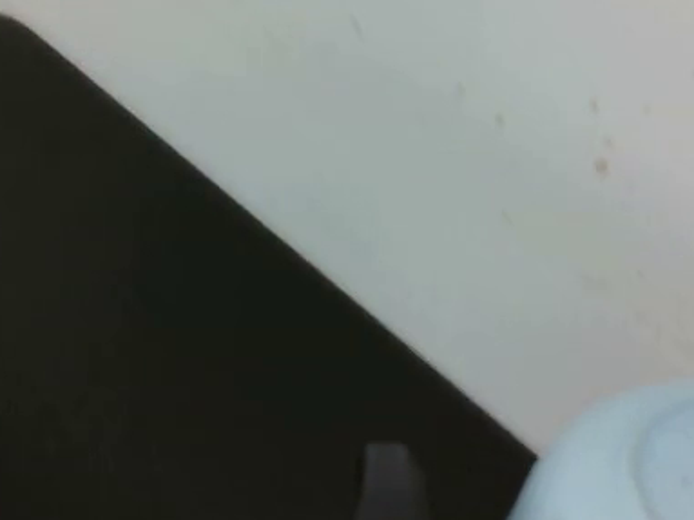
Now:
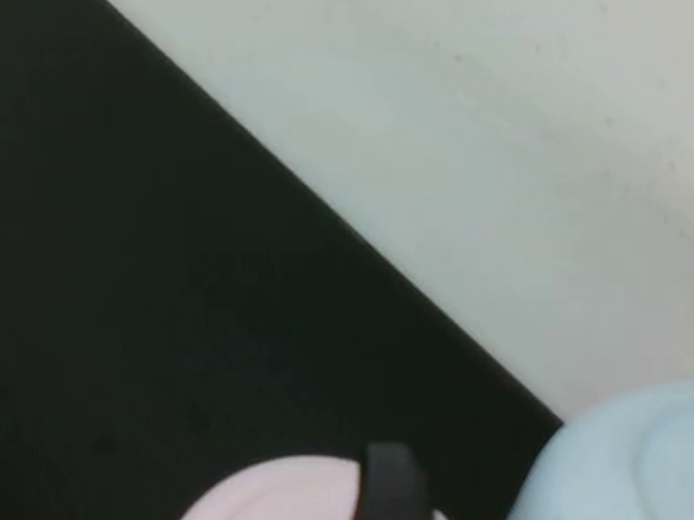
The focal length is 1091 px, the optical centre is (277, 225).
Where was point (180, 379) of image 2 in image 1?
[286, 505]
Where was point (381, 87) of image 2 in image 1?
[438, 241]
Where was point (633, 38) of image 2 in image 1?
[652, 215]
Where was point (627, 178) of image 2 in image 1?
[656, 323]
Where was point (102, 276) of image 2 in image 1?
[210, 416]
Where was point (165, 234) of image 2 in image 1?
[259, 374]
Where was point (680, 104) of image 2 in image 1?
out of view
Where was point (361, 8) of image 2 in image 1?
[418, 178]
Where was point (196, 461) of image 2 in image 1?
out of view
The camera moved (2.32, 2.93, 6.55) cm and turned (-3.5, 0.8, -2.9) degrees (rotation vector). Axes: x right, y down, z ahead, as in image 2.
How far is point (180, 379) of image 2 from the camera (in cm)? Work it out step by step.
Same point in image 1: (286, 505)
Lens distortion: small
Without the rotation = (286, 505) rotated by (3.5, -0.8, 2.9) degrees = (258, 435)
Disparity in x = 258 − 180 = 78 px
Pixels from centre = 258 − 277 = -19 px
Depth = (focal length × move right − pixels from centre × move ahead) ÷ disparity = (1091 × 2.32 − (-19) × 6.55) ÷ 78 = (2531.12 − (-124.45)) ÷ 78 = 2655.57 ÷ 78 = 34.0 cm
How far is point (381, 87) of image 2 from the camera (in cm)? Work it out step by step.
Same point in image 1: (438, 241)
Lens distortion: small
Without the rotation = (438, 241) rotated by (3.5, -0.8, 2.9) degrees = (423, 182)
Disparity in y = 182 − 87 = 95 px
Pixels from centre = 182 − 225 = -43 px
Depth = (focal length × move down − pixels from centre × move ahead) ÷ disparity = (1091 × 2.93 − (-43) × 6.55) ÷ 95 = (3196.63 − (-281.65)) ÷ 95 = 3478.28 ÷ 95 = 36.6 cm
